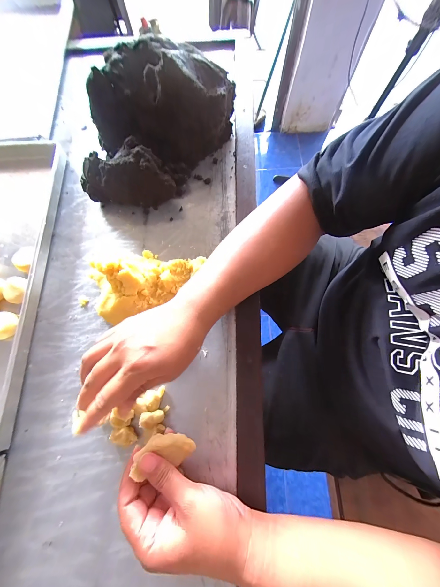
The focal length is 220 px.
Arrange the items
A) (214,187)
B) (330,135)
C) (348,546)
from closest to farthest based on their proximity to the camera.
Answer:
(348,546), (214,187), (330,135)

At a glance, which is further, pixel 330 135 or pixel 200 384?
pixel 330 135

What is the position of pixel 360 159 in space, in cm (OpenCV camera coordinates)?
(15.0, -14.4, 23.3)

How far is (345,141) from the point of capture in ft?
0.86

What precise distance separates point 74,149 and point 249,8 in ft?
4.84

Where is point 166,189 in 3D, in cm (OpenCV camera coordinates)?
(-8.9, -17.3, 36.0)

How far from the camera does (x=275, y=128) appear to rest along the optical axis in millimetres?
1416

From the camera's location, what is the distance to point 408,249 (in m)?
0.23

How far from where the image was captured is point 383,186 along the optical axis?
229 millimetres

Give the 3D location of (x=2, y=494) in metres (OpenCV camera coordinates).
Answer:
(-0.270, 0.249, 0.270)

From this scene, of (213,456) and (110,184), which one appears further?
(110,184)

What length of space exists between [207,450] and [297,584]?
135 mm

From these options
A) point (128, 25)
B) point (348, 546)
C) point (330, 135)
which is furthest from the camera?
point (330, 135)

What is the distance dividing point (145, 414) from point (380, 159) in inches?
15.47

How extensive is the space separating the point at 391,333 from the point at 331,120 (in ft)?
5.45

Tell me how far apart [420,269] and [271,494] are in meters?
1.05

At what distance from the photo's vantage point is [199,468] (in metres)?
0.27

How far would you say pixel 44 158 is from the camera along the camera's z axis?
0.41 m

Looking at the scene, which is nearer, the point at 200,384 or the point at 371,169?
the point at 371,169

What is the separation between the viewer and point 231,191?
39.1cm

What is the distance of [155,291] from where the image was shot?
33.7cm

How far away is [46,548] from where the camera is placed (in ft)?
0.83

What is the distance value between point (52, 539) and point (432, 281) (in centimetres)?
50.0
